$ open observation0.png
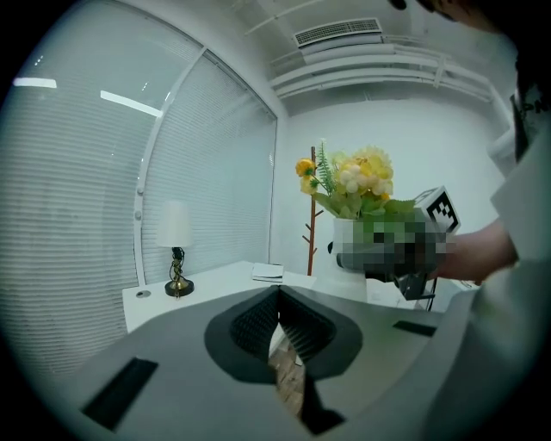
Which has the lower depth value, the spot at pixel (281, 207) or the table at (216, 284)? The table at (216, 284).
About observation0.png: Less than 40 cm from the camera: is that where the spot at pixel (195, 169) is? No.
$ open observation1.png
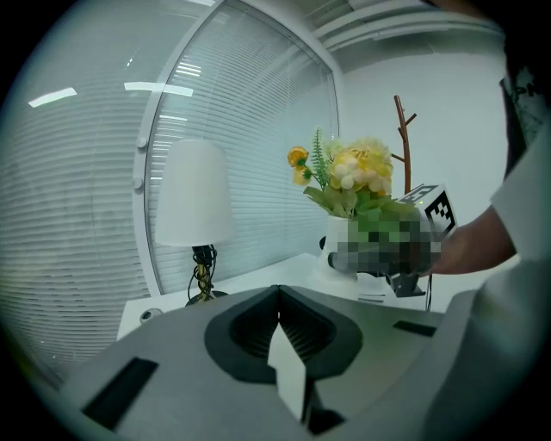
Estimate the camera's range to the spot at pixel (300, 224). Roughly 65.5 cm.
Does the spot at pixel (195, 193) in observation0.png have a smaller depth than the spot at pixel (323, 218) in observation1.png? Yes.
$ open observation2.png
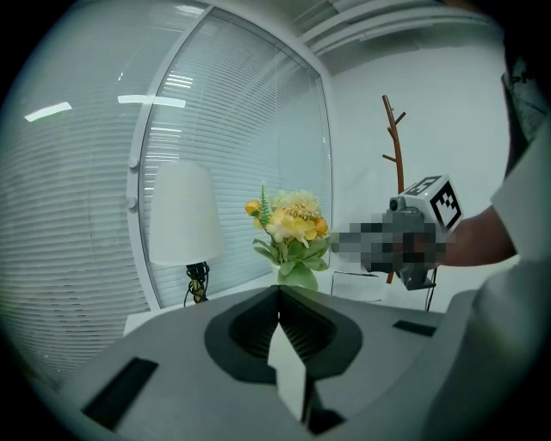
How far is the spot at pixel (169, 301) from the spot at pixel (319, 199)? Roughly 88.5 cm.
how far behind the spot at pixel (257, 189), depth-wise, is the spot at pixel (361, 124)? Roughly 21.3 cm.
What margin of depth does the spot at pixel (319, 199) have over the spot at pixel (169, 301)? Roughly 50.0 cm.
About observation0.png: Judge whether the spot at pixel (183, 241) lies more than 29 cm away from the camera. Yes.
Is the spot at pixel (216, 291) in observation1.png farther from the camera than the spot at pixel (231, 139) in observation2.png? No.
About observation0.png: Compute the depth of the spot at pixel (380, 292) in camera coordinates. Roughly 46.4 cm.
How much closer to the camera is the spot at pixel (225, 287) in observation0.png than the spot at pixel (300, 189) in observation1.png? 9.7 cm.
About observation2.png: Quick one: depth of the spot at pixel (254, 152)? Roughly 47.7 cm.
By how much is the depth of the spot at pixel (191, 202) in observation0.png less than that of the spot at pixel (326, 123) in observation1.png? 9.6 cm.
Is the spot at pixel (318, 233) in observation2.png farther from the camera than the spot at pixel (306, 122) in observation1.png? No.
